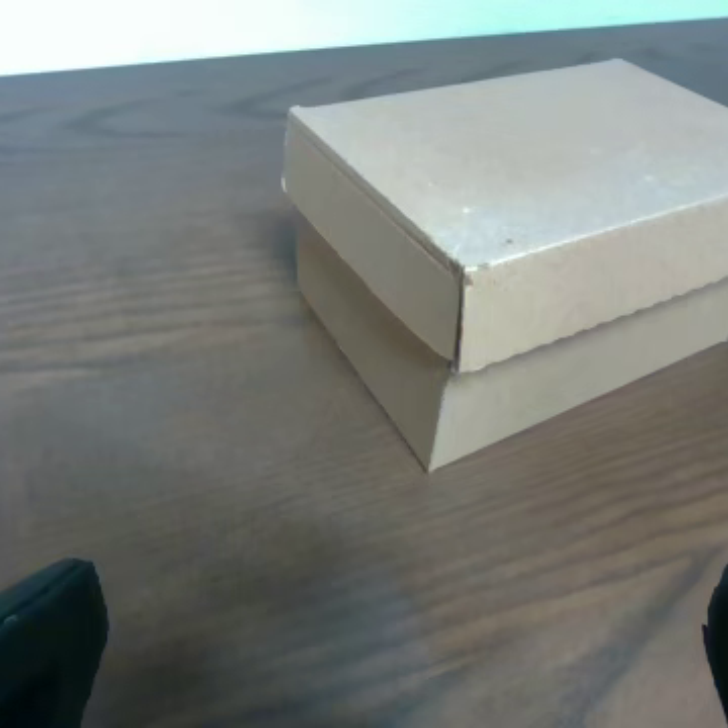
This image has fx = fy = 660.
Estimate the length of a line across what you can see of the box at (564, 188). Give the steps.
Physical size ≈ 16.0 cm
Endpoints: (547, 71), (595, 395)
Apparent size = √((595 − 547)² + (395 − 71)²) = 328 px
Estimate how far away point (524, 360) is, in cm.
25.3
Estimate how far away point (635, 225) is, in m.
0.225
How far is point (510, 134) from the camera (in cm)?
26.9
